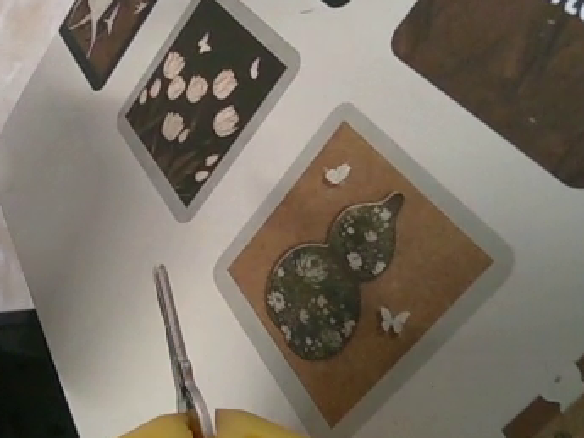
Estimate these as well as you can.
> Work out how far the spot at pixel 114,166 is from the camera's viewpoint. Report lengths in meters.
0.151 meters
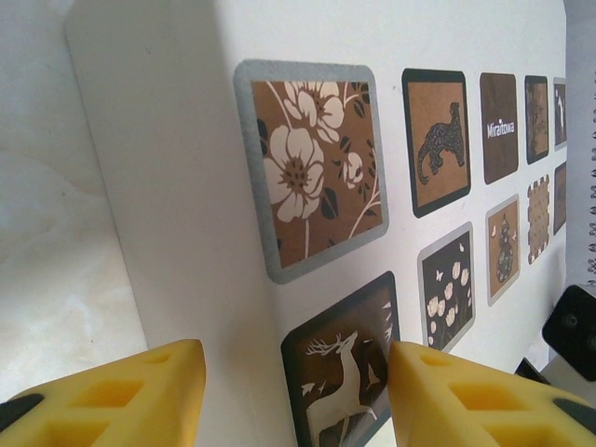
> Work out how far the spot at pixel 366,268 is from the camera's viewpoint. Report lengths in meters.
0.086 meters
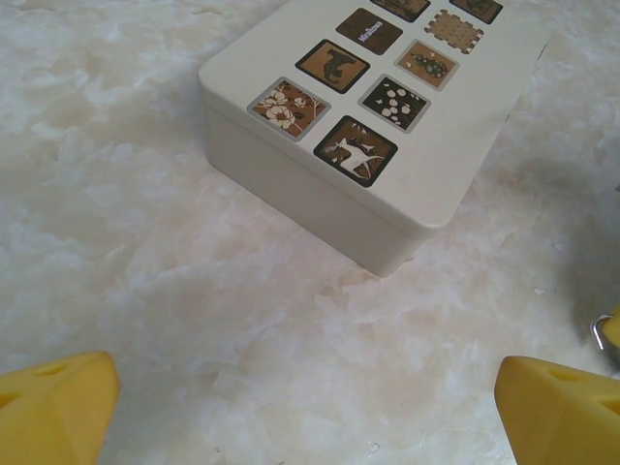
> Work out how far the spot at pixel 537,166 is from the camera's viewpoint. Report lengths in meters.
0.360 meters
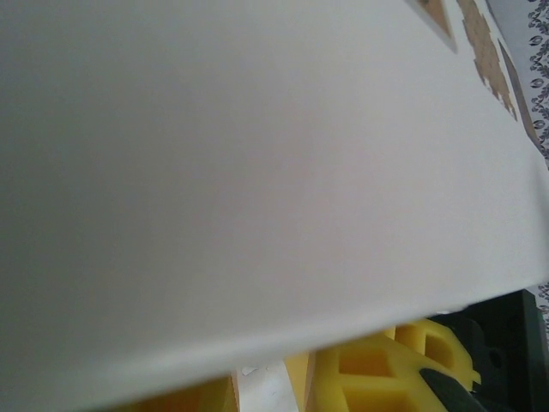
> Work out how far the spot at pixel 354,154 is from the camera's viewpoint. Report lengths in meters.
0.048 meters
